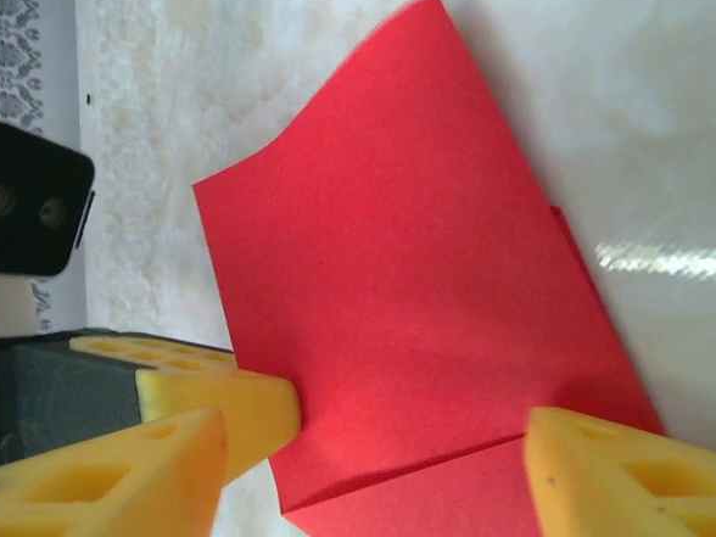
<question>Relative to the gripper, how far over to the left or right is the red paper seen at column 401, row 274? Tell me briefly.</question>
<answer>Approximately 0.6cm right.</answer>
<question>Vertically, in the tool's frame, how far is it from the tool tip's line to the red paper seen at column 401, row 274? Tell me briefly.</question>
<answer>Should be 1.7cm up.</answer>
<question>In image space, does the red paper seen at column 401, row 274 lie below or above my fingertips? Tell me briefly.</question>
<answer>The red paper seen at column 401, row 274 appears above the fingertips in the 2D image.</answer>
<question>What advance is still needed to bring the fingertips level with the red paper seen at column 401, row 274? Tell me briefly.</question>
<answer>About 3.2cm, forward only.</answer>
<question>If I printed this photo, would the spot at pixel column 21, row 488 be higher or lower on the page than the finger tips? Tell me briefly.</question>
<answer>The spot at pixel column 21, row 488 is lower in the photo.</answer>
